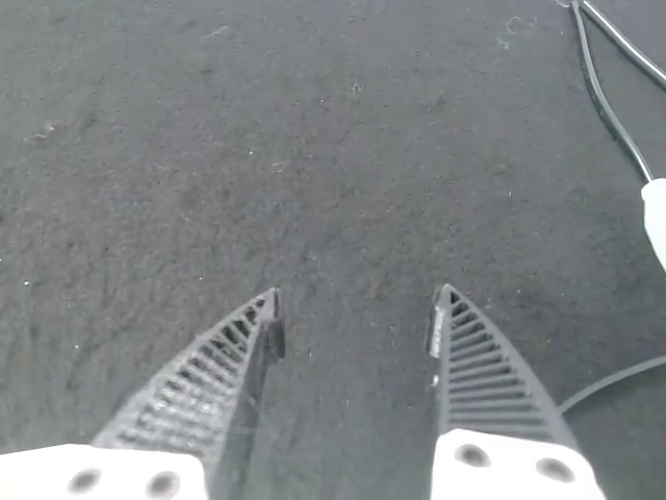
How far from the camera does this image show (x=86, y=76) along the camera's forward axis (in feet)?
0.927

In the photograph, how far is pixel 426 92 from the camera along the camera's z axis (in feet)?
0.780

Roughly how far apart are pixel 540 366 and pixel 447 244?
5.7 cm

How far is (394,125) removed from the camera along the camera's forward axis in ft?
0.757

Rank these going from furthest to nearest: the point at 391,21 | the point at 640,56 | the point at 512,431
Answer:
1. the point at 391,21
2. the point at 640,56
3. the point at 512,431

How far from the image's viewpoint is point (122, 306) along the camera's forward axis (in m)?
0.205

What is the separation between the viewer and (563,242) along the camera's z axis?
0.190m

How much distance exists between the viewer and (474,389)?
0.309 feet

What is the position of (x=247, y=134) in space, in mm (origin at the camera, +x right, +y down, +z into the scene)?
(-41, -56, 242)

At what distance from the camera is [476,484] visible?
0.073 meters

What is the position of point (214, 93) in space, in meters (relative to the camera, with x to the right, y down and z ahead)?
(-0.062, -0.083, 0.260)

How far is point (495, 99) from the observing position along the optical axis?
0.229 m

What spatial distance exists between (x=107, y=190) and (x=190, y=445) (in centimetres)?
18.8

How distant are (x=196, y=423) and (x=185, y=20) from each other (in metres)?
0.277

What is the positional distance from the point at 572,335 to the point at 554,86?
123 millimetres

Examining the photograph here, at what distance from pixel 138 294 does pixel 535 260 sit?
166 mm

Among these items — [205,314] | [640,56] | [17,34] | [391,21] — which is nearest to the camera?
[205,314]

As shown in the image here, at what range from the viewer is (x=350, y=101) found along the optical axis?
0.796 ft

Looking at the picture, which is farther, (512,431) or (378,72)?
(378,72)

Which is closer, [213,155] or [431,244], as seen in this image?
[431,244]

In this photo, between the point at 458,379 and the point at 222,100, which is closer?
the point at 458,379

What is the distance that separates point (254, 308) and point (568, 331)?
0.120 m

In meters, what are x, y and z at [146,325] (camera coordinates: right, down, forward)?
(-0.076, 0.034, 0.199)
